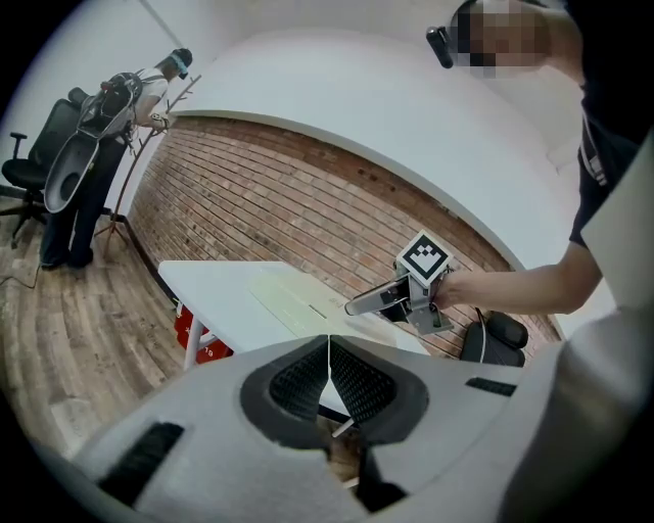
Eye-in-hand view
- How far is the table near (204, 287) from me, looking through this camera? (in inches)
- The table near (204, 287) sits about 8.7in away.
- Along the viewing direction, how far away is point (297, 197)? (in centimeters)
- Roughly 79.2cm.
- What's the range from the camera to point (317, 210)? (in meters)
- The depth is 0.778m.
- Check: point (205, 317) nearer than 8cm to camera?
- no
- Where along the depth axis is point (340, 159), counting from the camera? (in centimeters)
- 77.2cm from the camera.
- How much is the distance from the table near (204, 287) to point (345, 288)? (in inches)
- About 24.4in apart.
